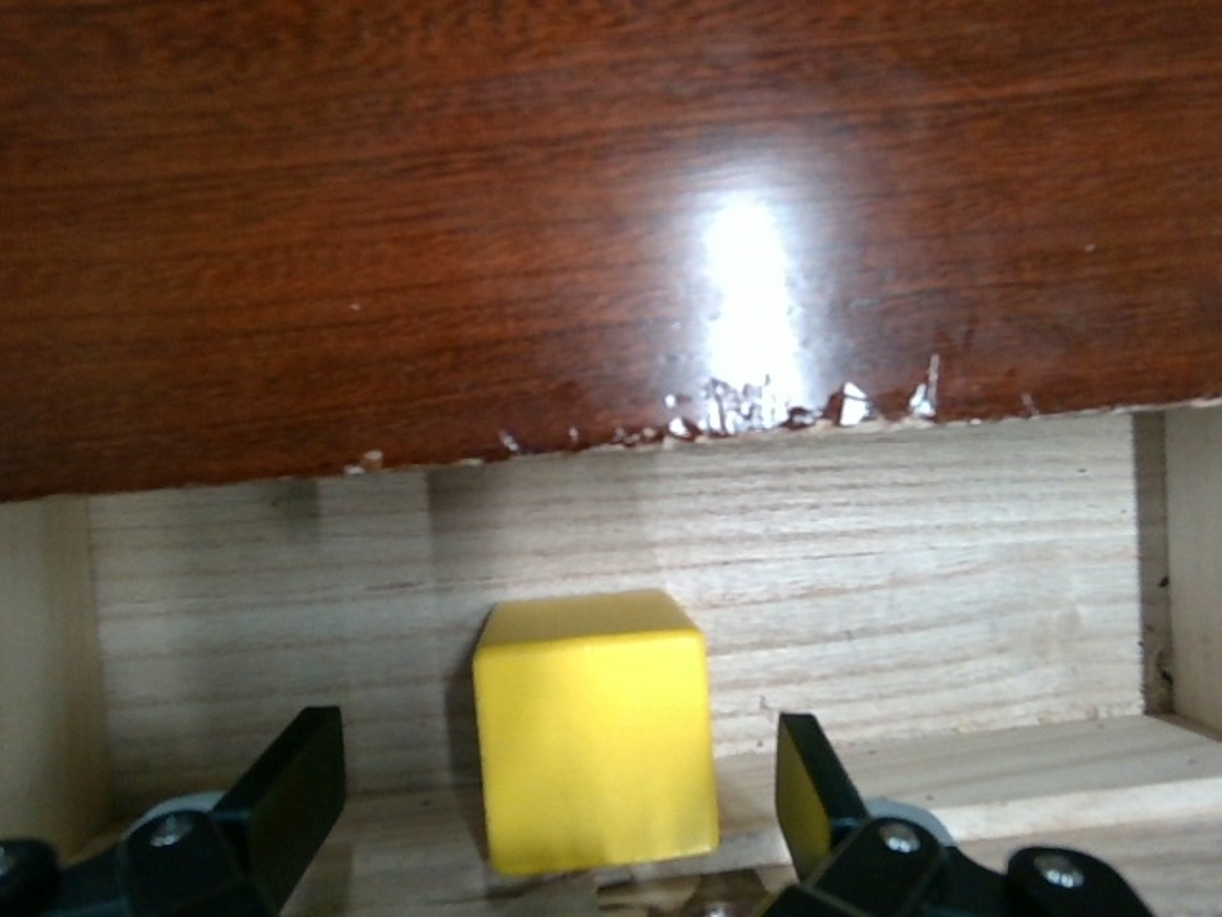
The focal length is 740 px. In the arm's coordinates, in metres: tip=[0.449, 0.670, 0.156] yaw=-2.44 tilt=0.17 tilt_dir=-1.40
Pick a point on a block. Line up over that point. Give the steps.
Block: pixel (592, 686)
Going straight down, the gripper lands at: (567, 730)
Gap right in the image ≈ 0.005 m
Gap up in the image ≈ 0.013 m
Image right, in the arm's axes = (cos(yaw), sin(yaw)) = (cos(-2.44), sin(-2.44)) = (-0.764, -0.645)
Image up, in the arm's axes = (-sin(yaw), cos(yaw)) = (0.645, -0.764)
Move = gap right * image right + gap up * image up = 0.005 * (-0.764, -0.645) + 0.013 * (0.645, -0.764) = (0.005, -0.013) m
New position = tip + move = (0.449, 0.670) + (0.005, -0.013) = (0.454, 0.657) m
Length of the move = sqrt(0.005^2 + (-0.013)^2) = 0.014 m
Lined up before moving (within 0.02 m)? 0.014 < 0.02, so yes
